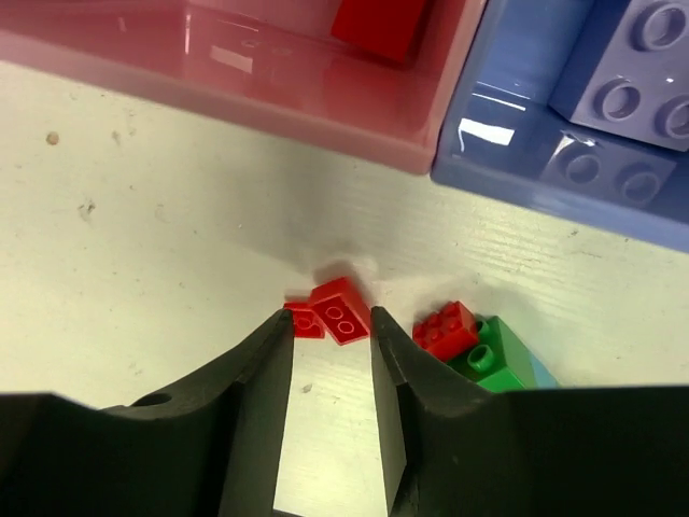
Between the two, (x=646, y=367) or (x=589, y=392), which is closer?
(x=589, y=392)

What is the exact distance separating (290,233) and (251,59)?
8.2 cm

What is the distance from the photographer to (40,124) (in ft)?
0.478

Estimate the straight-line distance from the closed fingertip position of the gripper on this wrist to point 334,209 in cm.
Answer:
3.8

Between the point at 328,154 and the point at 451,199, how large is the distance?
0.044 meters

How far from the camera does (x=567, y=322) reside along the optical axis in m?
0.164

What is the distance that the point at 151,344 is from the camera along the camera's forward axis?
0.198m

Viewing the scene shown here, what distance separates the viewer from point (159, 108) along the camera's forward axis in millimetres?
138

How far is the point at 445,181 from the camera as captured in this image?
63 millimetres

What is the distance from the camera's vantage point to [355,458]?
0.740 feet

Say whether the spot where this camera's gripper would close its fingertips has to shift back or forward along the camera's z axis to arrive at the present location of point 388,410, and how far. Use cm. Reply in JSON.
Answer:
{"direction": "back", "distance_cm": 6.5}

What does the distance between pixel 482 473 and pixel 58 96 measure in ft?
0.544

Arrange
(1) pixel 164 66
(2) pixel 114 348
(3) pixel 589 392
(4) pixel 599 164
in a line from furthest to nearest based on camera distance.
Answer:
1. (2) pixel 114 348
2. (4) pixel 599 164
3. (1) pixel 164 66
4. (3) pixel 589 392

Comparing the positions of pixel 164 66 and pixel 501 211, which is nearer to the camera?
pixel 164 66

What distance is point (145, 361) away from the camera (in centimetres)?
20.5

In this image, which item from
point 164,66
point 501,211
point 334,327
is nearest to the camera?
point 164,66

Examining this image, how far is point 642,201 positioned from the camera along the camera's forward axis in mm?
67

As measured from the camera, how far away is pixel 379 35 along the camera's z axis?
0.338ft

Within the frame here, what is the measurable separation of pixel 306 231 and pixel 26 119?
0.104 m

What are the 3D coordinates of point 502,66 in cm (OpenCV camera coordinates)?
(4.3, -5.4, 11.7)

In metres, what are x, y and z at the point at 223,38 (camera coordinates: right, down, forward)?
(-0.027, -0.050, 0.094)

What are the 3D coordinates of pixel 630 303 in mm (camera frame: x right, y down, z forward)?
(105, 15, 156)

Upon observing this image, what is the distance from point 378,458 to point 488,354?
0.112m

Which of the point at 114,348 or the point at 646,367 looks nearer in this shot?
the point at 646,367

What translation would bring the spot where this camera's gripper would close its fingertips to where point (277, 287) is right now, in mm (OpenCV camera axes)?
(-23, -9, 22)

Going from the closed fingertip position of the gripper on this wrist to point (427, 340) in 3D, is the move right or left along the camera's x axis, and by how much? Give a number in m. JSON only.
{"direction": "right", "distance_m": 0.036}

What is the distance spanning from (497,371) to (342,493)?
0.505 ft
